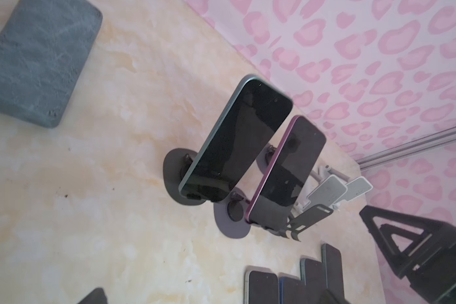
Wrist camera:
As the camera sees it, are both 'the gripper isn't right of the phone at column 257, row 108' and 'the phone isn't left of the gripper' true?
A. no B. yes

B. yes

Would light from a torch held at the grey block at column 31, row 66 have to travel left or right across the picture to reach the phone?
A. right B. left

A. right

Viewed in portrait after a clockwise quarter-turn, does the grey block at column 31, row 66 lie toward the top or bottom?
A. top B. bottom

A. top

